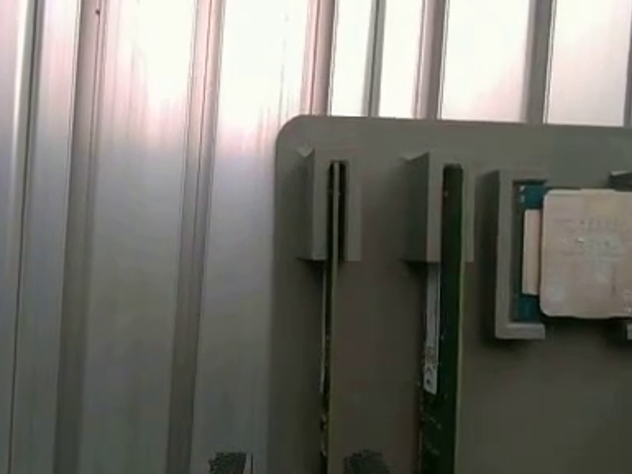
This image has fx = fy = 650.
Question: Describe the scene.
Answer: A grey board with raised holders lies against a ridged, shiny metal surface. Two thin green boards stand in slots, and a square chip-like part with a metal lid sits in a holder on the right. Two dark tips poke in at the bottom edge.

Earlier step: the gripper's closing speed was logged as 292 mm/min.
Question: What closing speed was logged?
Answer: The logged closing speed was 292 mm/min.

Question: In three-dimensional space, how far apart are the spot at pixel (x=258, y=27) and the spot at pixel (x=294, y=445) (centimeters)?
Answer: ~14.8 cm

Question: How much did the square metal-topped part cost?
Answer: Can't tell from a photo.

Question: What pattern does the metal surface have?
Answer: It has long ridges running roughly up and down the image.

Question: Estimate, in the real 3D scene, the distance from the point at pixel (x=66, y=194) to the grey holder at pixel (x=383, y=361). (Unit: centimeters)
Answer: ~12.5 cm

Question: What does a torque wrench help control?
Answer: How tightly a fastener is turned.

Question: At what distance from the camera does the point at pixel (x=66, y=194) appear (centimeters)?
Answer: ~22.0 cm

